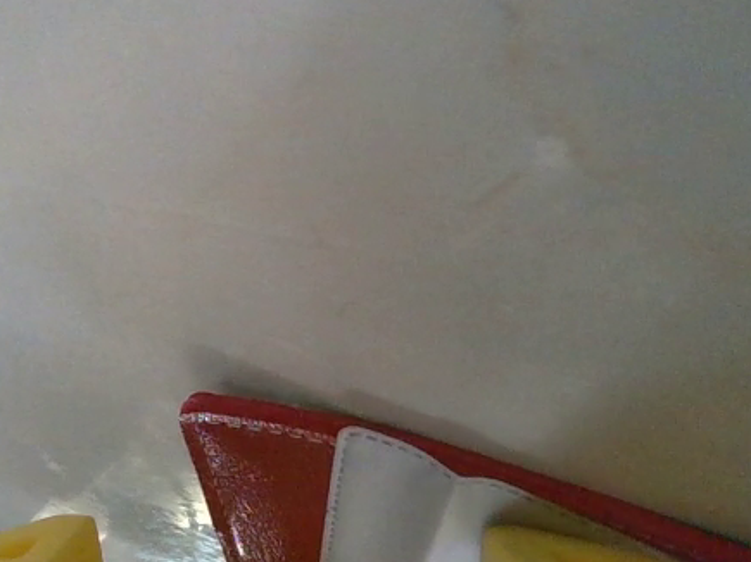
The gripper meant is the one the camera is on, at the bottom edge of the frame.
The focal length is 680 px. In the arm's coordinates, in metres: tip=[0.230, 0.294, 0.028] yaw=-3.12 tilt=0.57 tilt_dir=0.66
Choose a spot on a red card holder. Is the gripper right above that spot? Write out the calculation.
Red card holder: pixel (263, 454)
Spot straight below the gripper: (332, 478)
Gap right in the image ≈ -0.011 m
Gap up in the image ≈ 0.000 m
Image right, in the arm's axes = (cos(yaw), sin(yaw)) = (cos(-3.12), sin(-3.12)) = (-1.000, -0.022)
Image up, in the arm's axes = (-sin(yaw), cos(yaw)) = (0.022, -1.000)
Move = gap right * image right + gap up * image up = -0.011 * (-1.000, -0.022) + 0.000 * (0.022, -1.000) = (0.011, 0.000) m
Target = tip + move = (0.230, 0.294) + (0.011, 0.000) = (0.241, 0.294) m
Distance to move = sqrt(0.011^2 + 0.000^2) = 0.011 m
Lined up (within 0.02 m)? 0.011 < 0.02, so yes
